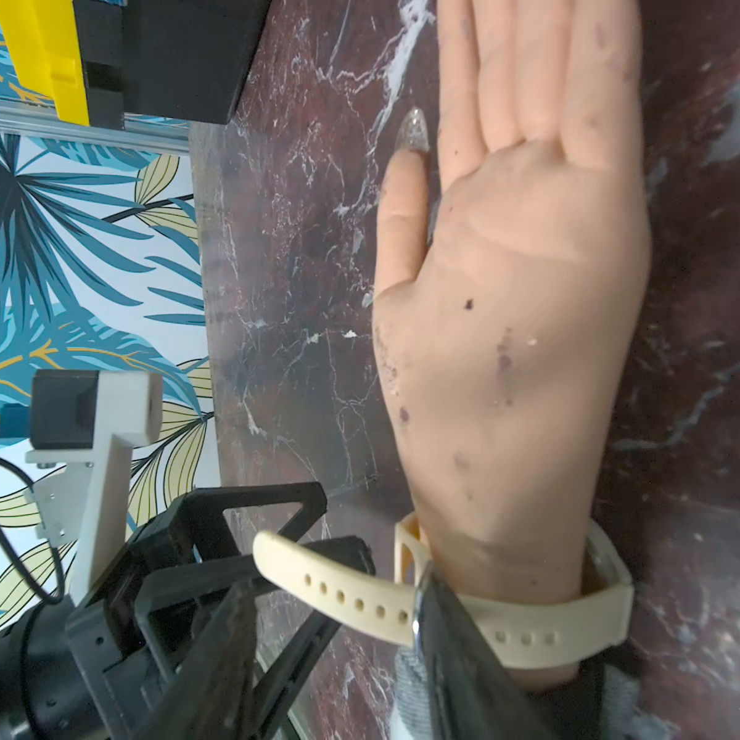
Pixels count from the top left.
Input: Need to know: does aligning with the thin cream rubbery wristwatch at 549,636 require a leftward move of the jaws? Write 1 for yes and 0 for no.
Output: 0
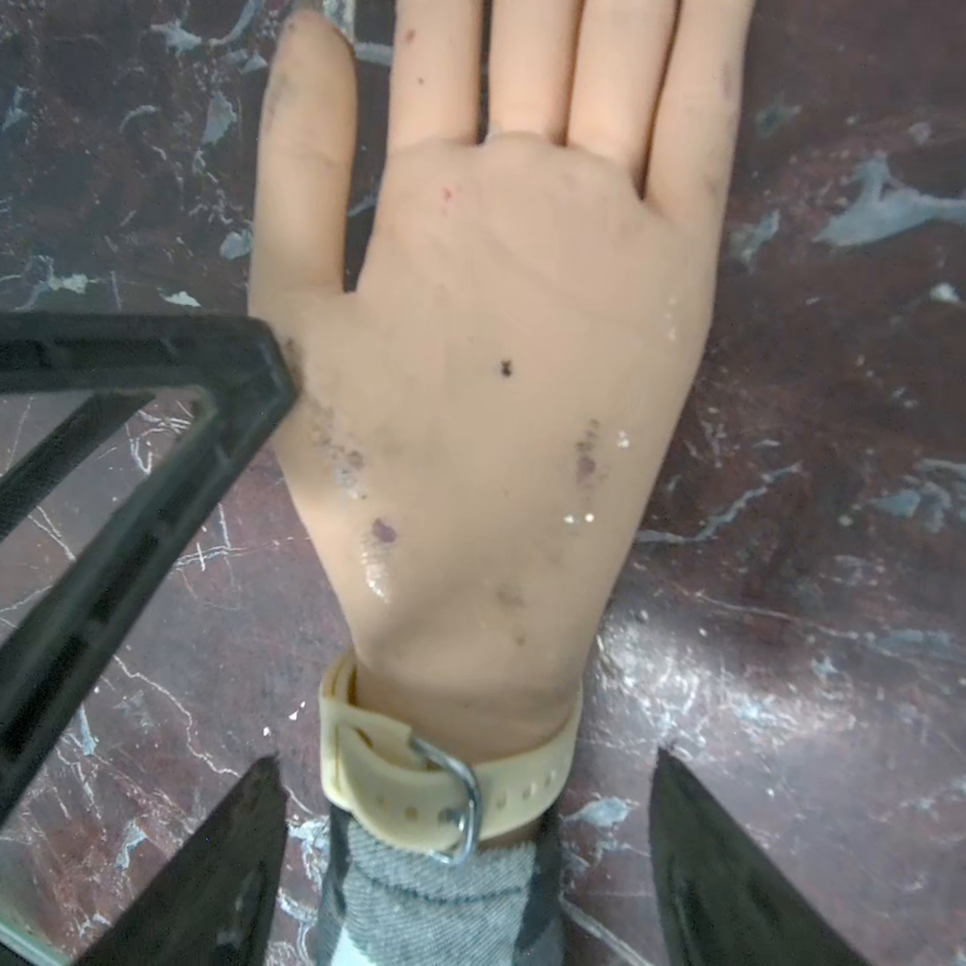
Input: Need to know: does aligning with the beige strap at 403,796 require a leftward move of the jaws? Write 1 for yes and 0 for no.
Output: 1
